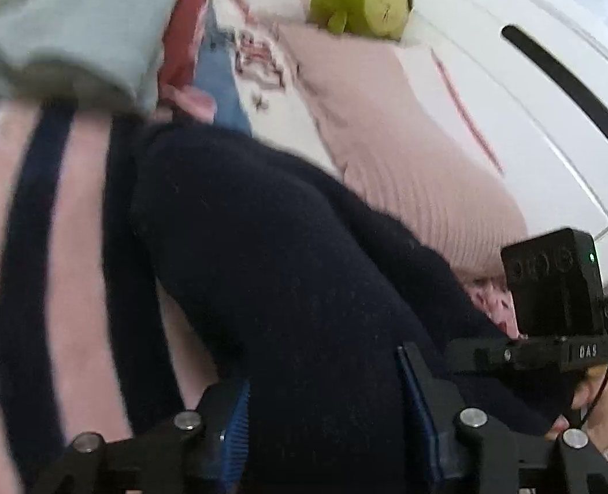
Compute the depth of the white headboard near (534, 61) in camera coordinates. 616 mm
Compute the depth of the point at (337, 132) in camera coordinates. 455 mm
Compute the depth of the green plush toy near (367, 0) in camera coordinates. 626 mm
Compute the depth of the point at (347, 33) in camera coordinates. 675 mm
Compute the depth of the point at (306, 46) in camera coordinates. 613 mm
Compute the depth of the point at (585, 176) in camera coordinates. 545 mm
